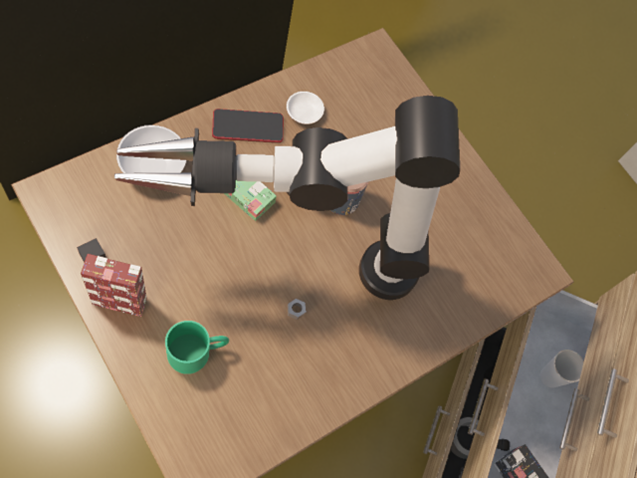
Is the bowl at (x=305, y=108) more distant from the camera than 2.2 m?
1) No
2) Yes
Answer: 1
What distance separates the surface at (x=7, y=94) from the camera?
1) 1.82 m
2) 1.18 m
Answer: 1
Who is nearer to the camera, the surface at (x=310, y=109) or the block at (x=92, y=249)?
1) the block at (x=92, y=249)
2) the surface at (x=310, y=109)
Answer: 1
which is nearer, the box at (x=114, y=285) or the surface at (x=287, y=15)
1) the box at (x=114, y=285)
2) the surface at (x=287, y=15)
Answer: 1
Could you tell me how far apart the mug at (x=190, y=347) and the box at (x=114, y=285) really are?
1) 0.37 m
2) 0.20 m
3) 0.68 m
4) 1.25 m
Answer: 2
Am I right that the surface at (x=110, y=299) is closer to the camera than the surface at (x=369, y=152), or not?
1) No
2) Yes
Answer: 1
